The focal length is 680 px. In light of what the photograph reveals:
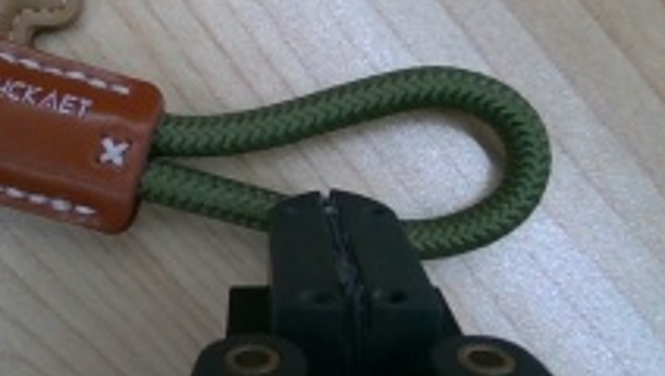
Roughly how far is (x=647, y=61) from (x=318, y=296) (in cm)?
8.1

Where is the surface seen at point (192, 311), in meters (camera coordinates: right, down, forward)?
(-0.024, 0.021, 0.116)

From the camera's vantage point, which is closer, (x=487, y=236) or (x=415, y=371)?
(x=415, y=371)

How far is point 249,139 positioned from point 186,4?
3.0cm

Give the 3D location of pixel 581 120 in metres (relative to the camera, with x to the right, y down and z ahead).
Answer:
(0.043, -0.012, 0.123)

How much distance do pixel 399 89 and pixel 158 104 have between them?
3.8cm

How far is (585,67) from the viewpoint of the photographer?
12.3 centimetres

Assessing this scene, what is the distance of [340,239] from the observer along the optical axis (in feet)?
0.293

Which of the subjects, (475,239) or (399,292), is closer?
(399,292)

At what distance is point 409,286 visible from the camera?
7.9 cm

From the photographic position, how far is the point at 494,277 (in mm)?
119

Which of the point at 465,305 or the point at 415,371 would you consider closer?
the point at 415,371

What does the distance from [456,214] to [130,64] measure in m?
0.062

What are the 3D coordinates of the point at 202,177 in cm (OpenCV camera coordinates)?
(-2.1, -0.2, 10.7)

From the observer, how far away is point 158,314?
0.378ft

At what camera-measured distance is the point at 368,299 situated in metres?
0.077

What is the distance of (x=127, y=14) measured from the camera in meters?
0.119

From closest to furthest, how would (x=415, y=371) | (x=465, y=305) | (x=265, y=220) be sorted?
1. (x=415, y=371)
2. (x=265, y=220)
3. (x=465, y=305)

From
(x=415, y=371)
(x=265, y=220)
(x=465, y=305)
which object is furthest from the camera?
(x=465, y=305)

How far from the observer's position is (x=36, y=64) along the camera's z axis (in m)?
0.104

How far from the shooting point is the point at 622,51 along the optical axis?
0.124m

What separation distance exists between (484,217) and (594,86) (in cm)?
3.2

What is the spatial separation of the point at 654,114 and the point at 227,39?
0.246 feet
